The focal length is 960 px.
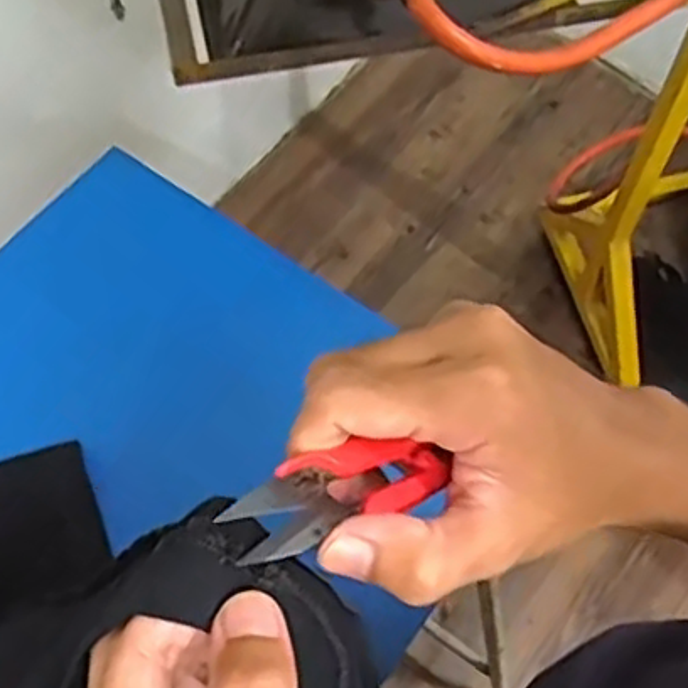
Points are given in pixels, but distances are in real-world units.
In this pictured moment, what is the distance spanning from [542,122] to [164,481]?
127.3 centimetres

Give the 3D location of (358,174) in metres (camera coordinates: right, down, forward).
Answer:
(0.031, -0.327, 1.884)

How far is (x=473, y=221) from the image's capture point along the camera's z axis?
1813 mm

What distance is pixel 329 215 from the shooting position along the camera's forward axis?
176.6 cm

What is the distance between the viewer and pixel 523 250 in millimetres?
1805

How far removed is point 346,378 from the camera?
0.898 ft

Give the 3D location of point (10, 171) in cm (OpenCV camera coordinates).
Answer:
(-43.8, -22.7, 131.4)

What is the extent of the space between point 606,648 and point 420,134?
1472 mm

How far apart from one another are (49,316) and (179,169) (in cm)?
73.8

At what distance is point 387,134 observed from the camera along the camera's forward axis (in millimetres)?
1863

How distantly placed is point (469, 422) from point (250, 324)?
2.152ft

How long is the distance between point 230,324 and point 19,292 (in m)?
0.193

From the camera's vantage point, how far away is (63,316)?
915mm

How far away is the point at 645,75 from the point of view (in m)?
1.993

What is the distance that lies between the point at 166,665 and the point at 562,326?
5.117 feet

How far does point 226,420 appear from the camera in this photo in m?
0.932

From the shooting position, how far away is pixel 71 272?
0.909 m

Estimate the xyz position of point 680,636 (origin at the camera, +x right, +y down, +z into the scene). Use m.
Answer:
(0.178, 0.155, 0.494)
